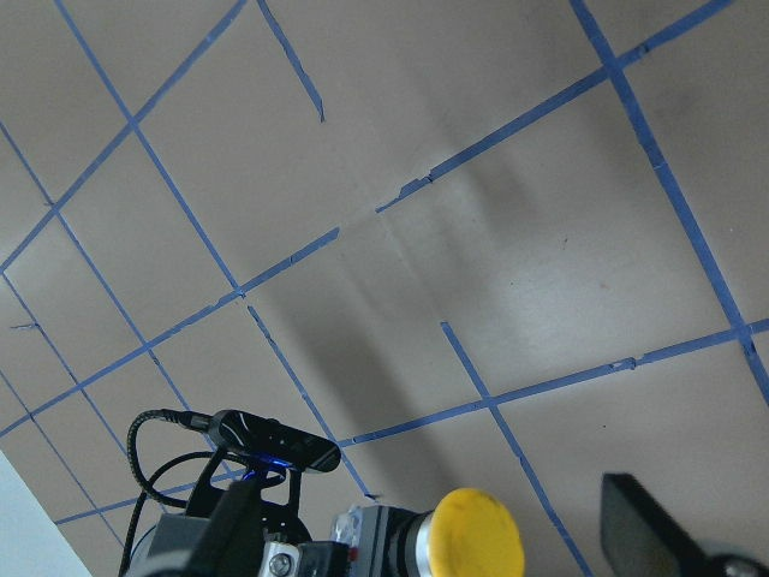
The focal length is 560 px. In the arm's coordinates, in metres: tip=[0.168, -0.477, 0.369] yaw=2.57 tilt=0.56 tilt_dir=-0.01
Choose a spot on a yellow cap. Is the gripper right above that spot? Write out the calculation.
Yellow cap: pixel (474, 540)
Going straight down, the gripper lands at: (607, 208)
Gap right in the image ≈ 0.001 m
Gap up in the image ≈ -0.055 m
Image right, in the arm's axes = (cos(yaw), sin(yaw)) = (cos(2.57), sin(2.57)) = (-0.841, 0.541)
Image up, in the arm's axes = (-sin(yaw), cos(yaw)) = (-0.541, -0.841)
Move = gap right × image right + gap up × image up = 0.001 × (-0.841, 0.541) + (-0.055) × (-0.541, -0.841) = (0.029, 0.047) m
Goal = tip + move = (0.168, -0.477) + (0.029, 0.047) = (0.197, -0.430) m
Length of the move = √(0.029² + 0.047²) = 0.055 m
Lined up (within 0.02 m)? 0.055 ≥ 0.02, so no
